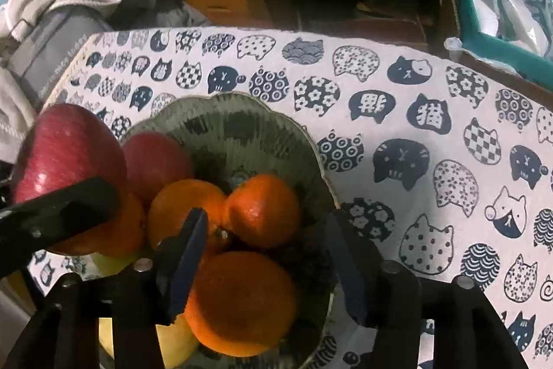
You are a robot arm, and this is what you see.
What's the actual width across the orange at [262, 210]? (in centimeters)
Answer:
4.6
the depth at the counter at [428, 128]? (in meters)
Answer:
0.164
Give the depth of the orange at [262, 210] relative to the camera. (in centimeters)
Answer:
15.2
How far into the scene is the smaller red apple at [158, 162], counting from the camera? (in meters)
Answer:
0.186
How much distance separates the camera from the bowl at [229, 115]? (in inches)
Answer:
9.9
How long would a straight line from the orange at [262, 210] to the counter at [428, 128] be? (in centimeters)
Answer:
12.8
